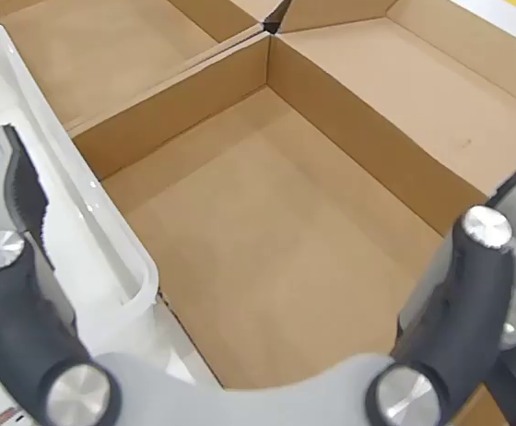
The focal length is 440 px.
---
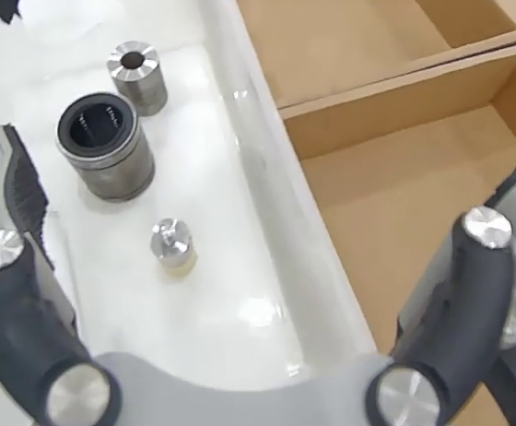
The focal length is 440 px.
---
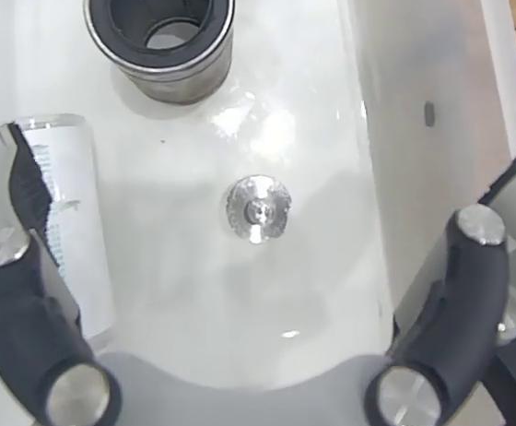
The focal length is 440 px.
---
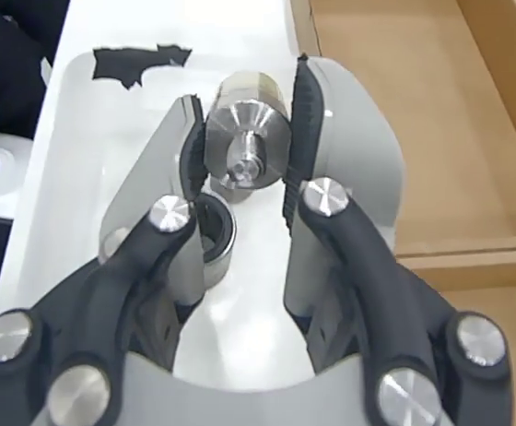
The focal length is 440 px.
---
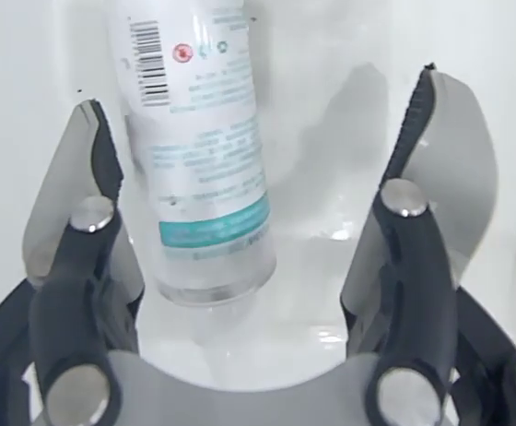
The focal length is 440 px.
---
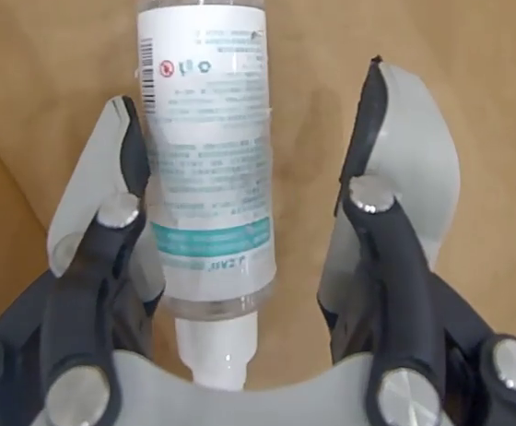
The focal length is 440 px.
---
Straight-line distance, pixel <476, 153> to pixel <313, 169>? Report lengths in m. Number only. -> 0.063
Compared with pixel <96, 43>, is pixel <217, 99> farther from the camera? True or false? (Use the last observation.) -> False
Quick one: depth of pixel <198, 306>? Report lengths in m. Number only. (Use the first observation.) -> 0.349
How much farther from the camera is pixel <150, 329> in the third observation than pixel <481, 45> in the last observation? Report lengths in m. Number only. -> 0.066
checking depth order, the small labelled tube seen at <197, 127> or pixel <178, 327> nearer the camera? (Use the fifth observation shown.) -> small labelled tube seen at <197, 127>
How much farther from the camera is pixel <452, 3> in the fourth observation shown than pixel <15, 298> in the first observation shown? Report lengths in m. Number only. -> 0.380
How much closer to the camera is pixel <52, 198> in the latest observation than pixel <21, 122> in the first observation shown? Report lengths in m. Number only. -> 0.261
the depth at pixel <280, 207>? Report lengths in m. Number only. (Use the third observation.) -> 0.216
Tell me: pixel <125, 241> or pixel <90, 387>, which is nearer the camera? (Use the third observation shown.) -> pixel <90, 387>
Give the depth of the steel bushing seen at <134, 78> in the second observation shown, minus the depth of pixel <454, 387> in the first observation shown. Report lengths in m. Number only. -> 0.236
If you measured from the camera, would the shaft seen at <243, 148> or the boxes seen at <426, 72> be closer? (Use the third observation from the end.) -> shaft
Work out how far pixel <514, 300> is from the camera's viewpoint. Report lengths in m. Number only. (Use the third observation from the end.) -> 0.357
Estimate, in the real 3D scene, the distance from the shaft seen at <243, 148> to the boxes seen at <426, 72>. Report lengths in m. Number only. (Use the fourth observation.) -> 0.381
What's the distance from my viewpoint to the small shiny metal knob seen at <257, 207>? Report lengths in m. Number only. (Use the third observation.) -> 0.215
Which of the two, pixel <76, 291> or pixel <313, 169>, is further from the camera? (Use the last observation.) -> pixel <313, 169>
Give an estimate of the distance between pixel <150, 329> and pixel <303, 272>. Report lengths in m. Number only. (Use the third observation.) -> 0.073
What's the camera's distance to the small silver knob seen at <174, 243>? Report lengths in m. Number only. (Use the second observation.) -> 0.294
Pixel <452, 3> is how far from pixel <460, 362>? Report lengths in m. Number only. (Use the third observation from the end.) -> 0.506
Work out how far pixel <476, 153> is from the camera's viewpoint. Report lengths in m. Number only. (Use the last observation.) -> 0.164
